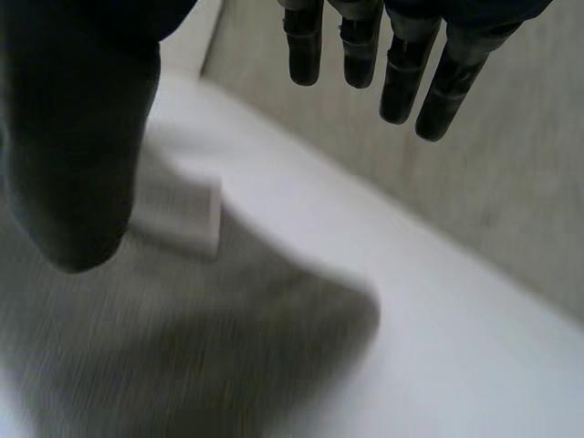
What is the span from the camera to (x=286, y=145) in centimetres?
77.0

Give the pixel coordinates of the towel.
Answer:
(183, 329)

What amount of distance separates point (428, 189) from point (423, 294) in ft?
0.847

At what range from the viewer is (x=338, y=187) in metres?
0.674

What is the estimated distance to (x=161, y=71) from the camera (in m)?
0.865

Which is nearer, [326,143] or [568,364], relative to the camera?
[568,364]

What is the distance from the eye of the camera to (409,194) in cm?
69.1

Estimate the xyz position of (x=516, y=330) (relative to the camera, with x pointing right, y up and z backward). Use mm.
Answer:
(316, -159, -493)

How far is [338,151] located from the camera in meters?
0.767

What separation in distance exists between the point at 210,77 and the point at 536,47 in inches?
28.76

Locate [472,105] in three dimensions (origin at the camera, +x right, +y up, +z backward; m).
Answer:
(0.314, 0.189, -0.611)

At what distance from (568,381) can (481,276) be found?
0.183m

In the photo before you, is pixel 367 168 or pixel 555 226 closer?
pixel 555 226

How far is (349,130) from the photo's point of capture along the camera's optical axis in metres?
0.747

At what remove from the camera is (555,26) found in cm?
53.5

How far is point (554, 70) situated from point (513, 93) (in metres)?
0.058

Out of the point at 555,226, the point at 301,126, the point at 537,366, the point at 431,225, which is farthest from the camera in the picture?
the point at 301,126

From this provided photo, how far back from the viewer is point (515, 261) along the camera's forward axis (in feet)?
1.967
